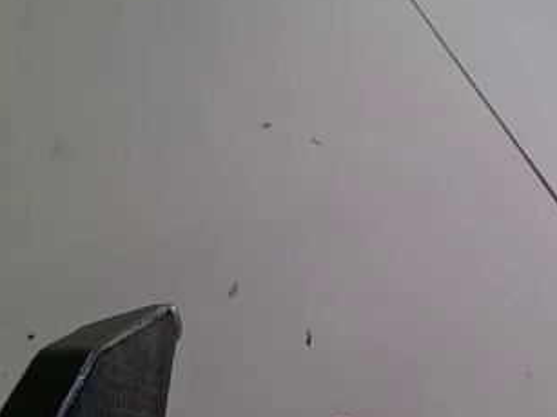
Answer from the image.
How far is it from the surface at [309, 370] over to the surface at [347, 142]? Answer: They're about 10.8 centimetres apart.
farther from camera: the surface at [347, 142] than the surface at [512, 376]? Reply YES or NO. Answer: YES
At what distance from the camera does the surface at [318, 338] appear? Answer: 24.1 centimetres.
